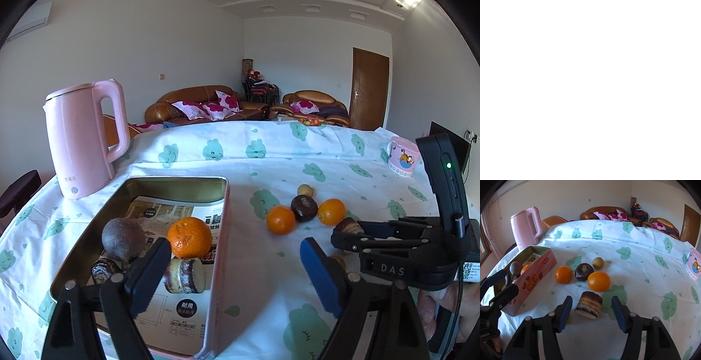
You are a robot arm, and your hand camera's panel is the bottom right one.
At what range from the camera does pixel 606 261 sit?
0.674ft

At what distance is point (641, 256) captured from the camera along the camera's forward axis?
0.692 ft

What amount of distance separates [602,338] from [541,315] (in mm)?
108

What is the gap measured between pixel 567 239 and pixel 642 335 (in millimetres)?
378

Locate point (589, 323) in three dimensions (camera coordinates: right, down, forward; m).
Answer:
(-0.003, 0.071, 0.112)

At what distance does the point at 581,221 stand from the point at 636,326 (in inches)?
15.57

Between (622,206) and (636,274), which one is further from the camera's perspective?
(622,206)

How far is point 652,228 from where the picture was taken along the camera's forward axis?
1.963 meters

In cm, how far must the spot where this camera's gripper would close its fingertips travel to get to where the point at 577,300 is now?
2.7

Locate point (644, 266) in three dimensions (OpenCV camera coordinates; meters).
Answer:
(0.134, -0.023, 0.183)

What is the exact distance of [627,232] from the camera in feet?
0.855

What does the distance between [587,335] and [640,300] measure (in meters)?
0.106

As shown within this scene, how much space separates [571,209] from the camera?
1.770 meters

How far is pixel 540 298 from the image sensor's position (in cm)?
14.4

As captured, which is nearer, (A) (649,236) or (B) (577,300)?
(B) (577,300)

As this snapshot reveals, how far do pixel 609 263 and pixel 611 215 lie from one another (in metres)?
2.486

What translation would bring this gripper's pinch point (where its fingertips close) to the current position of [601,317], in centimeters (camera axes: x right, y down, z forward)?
(1.4, 2.7, -1.2)

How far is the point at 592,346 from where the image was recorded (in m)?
0.086

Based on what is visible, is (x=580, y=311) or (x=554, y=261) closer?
(x=580, y=311)

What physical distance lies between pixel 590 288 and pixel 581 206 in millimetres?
2656

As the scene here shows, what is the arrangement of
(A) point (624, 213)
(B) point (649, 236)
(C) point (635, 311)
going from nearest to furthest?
(C) point (635, 311)
(B) point (649, 236)
(A) point (624, 213)

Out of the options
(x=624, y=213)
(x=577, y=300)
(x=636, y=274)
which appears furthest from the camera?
(x=624, y=213)

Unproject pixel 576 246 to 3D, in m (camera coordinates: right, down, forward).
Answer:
(-0.052, -0.096, 0.271)

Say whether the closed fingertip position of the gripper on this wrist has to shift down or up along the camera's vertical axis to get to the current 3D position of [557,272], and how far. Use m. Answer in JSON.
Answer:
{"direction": "up", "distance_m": 0.042}

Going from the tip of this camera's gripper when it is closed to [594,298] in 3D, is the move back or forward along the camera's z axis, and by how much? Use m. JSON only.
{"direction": "back", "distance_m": 0.021}

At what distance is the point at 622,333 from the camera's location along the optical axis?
3.77 inches

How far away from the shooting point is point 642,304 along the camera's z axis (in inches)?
4.78
